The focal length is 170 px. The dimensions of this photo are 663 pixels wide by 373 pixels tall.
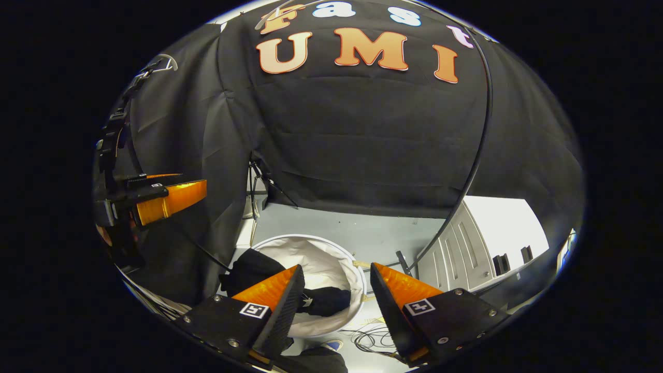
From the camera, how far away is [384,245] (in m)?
0.982

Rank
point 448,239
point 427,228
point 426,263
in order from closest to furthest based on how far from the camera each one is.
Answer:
1. point 448,239
2. point 426,263
3. point 427,228

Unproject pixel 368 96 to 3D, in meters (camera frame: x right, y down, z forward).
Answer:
(0.181, -0.550, 0.711)

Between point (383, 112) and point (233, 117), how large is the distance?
2.937 feet

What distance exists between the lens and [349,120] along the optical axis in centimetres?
81.7

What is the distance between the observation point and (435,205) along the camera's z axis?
1.079 m

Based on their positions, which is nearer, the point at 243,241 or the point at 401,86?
the point at 401,86

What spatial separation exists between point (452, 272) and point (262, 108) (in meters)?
1.334

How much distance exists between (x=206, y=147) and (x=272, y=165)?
1.554 feet

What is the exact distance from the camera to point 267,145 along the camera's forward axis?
0.983 m

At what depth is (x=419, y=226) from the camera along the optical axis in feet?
3.571

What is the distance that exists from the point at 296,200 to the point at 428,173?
3.167ft

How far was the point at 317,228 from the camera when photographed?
1.109 meters

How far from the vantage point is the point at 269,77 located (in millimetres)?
673

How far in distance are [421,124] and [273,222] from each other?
1.212 m

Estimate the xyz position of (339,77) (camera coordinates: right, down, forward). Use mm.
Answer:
(32, -650, 660)

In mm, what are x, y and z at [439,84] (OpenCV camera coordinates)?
(577, -647, 571)

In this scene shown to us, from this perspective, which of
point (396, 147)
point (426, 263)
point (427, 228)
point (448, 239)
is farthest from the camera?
point (427, 228)

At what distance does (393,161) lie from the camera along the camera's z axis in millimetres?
934

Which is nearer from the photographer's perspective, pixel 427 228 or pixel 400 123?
pixel 400 123

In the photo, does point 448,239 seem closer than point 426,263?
Yes

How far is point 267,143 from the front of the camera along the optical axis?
977mm

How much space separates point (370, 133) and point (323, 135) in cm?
26.0
